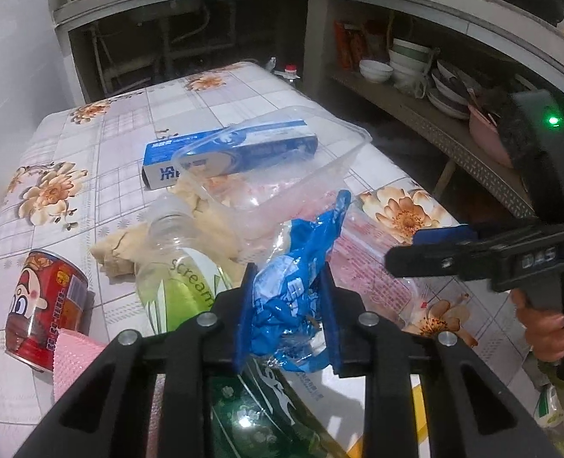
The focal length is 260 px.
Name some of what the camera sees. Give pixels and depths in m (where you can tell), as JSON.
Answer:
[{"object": "green pouch", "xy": [257, 417], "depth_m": 0.098}, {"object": "red can", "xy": [43, 311]}, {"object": "clear tray", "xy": [287, 173]}, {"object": "blue box", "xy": [227, 147], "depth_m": 0.269}, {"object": "flowered table", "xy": [124, 113], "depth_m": 0.398}, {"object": "green label", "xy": [176, 276], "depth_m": 0.137}]

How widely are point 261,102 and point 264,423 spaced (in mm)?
438

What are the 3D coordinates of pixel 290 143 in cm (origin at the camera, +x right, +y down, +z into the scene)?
(0.9, -9.6, 28.7)

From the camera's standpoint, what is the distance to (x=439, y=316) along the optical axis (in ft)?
0.619

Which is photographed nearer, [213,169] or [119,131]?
[213,169]

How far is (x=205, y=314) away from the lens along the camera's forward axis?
8.3 centimetres

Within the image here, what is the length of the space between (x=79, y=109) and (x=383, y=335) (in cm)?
65.8

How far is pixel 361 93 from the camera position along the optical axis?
0.827m

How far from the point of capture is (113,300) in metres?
0.188

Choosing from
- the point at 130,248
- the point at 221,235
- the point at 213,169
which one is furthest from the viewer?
the point at 213,169

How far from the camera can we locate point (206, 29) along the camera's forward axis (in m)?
0.976

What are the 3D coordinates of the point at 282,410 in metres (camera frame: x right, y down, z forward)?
(0.000, 0.090, 0.107)

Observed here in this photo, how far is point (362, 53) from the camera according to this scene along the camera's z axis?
835 millimetres

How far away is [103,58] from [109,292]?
1.402m

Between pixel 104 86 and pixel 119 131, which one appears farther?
pixel 104 86

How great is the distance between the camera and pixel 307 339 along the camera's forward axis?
10.5cm

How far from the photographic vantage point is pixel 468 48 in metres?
0.647

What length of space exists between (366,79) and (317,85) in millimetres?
239
